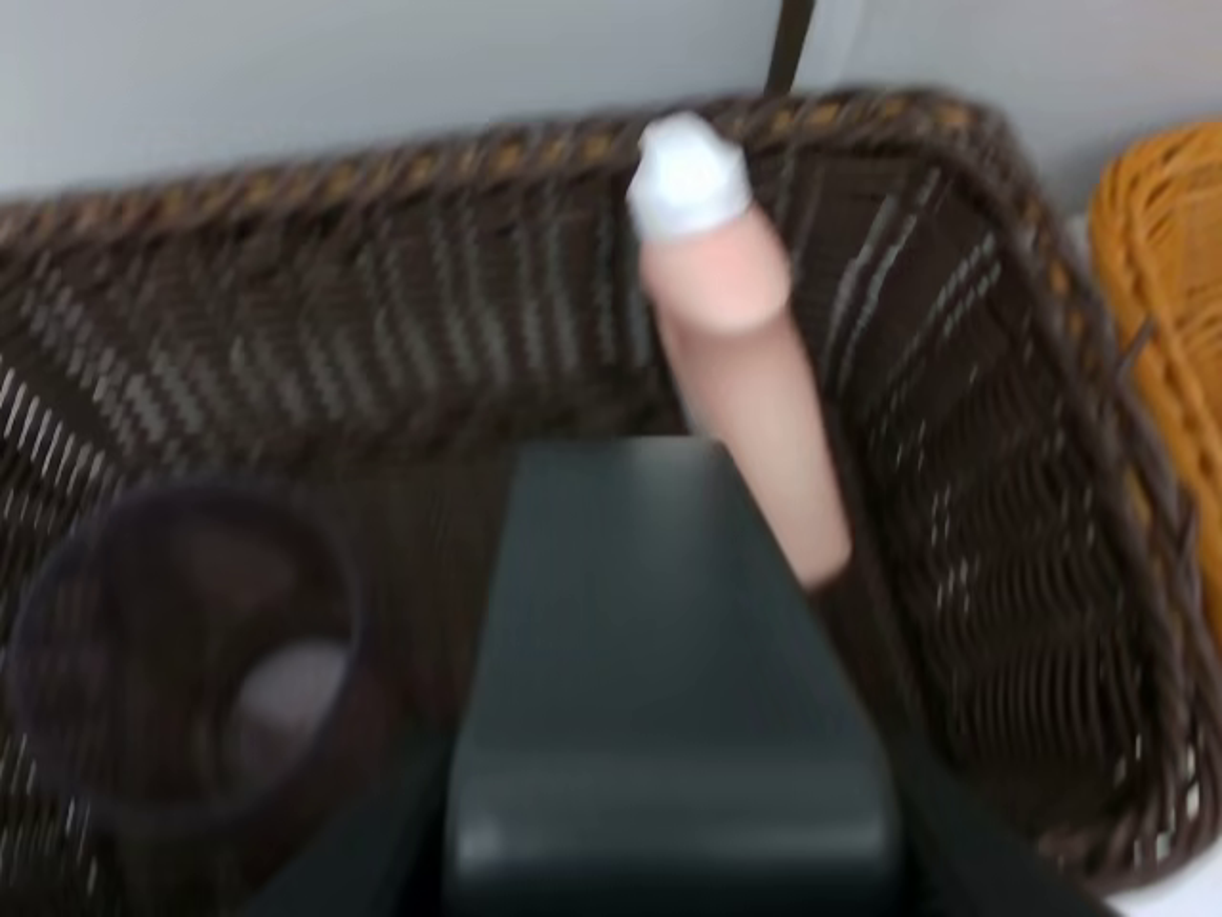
**How wide is the bottle, for grasping purposes? Use centimetres.**
~3.5 centimeters

**What distance separates the mauve cup from the camera? Use centimetres.**
~33.6 centimeters

**What's the end-to-end length of the bottle? Use centimetres.**
~13.4 centimeters

